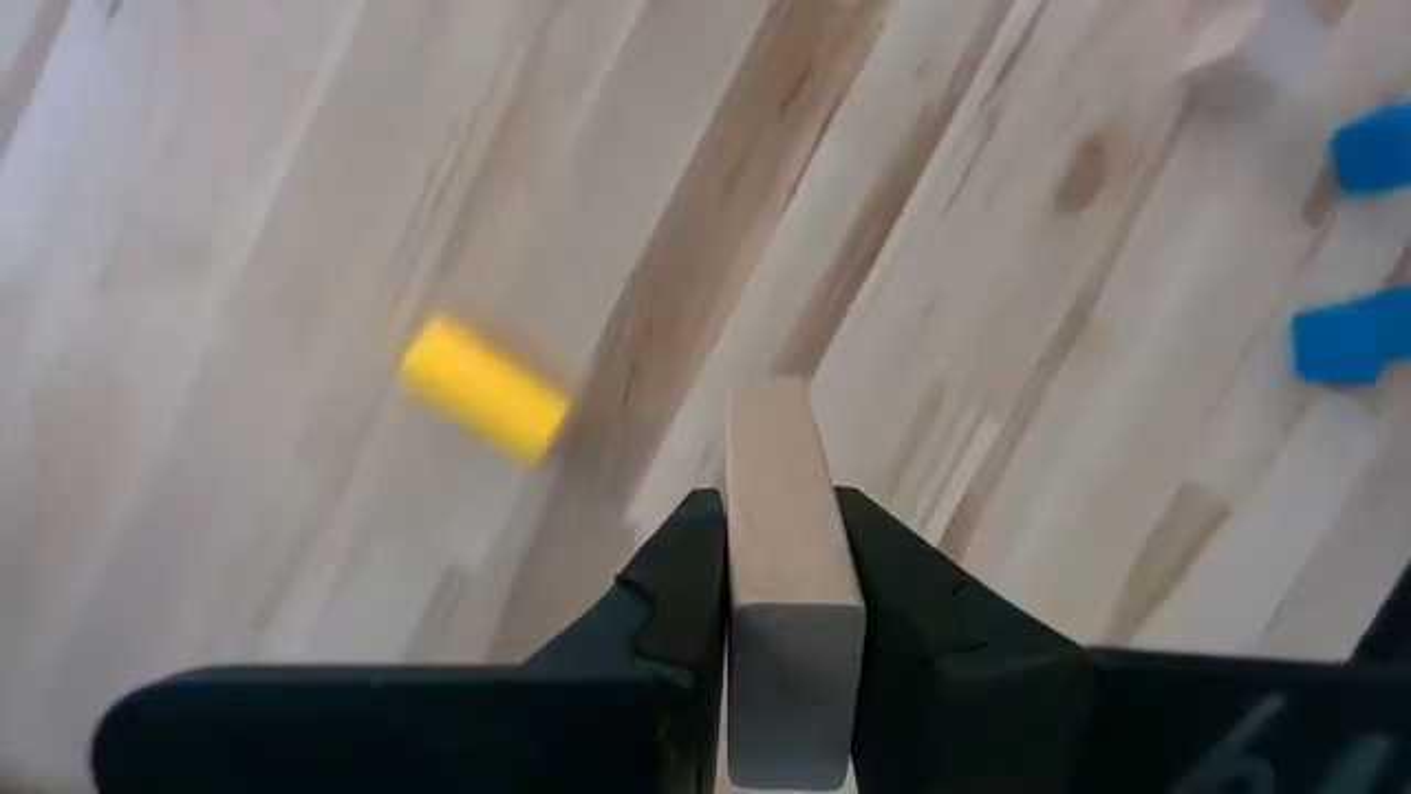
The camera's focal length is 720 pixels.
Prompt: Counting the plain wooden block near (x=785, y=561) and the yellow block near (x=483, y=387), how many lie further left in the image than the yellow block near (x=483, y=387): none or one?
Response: none

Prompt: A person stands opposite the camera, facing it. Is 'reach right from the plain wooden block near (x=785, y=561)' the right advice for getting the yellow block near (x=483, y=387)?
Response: yes

